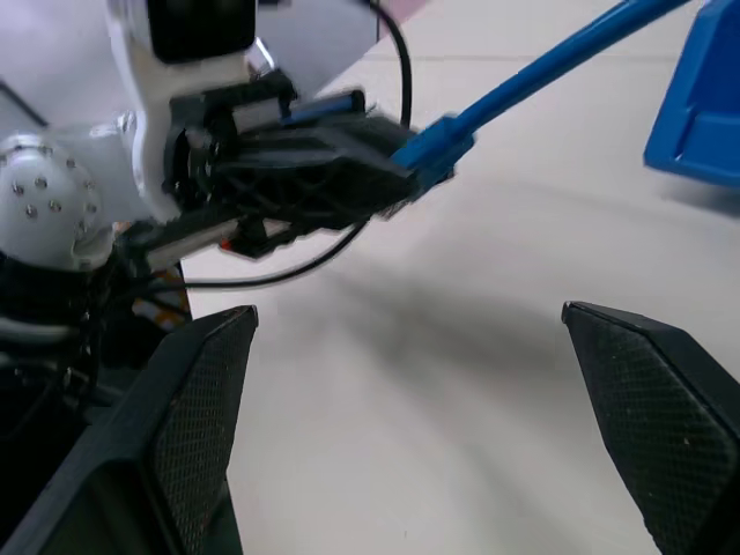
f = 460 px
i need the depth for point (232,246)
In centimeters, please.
Somewhere near 17.9 cm.

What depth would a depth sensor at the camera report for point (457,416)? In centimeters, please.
About 20.9 cm.

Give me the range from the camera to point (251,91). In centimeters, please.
Its depth is about 15.6 cm.

